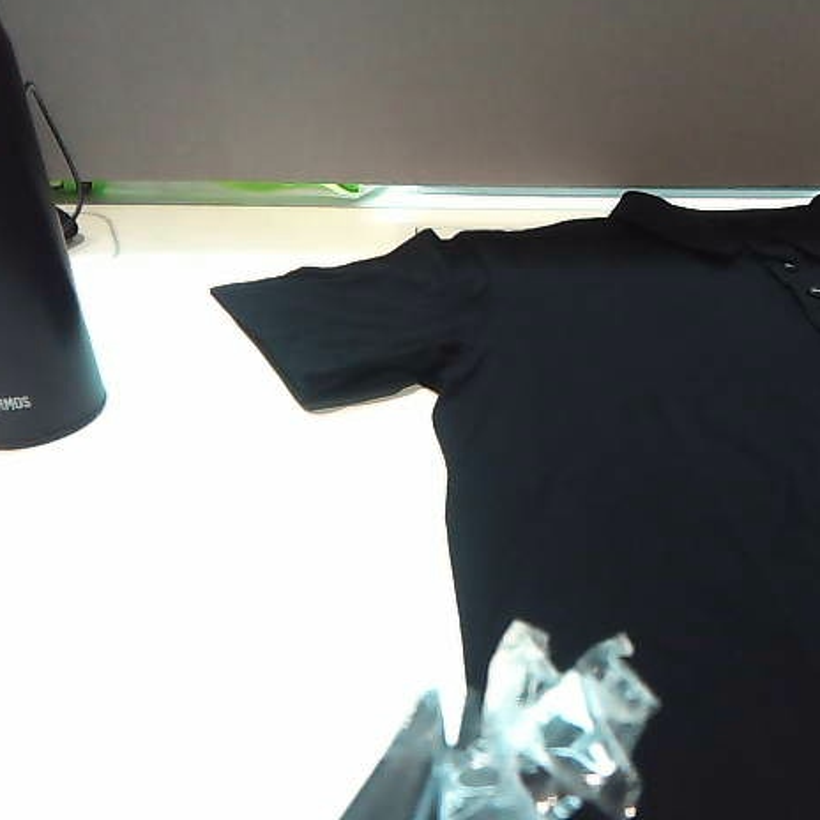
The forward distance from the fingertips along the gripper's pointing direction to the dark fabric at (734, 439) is 267 millimeters.
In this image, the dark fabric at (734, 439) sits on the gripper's right.
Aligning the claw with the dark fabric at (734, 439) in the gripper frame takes 105 millimeters right and 127 millimeters down.
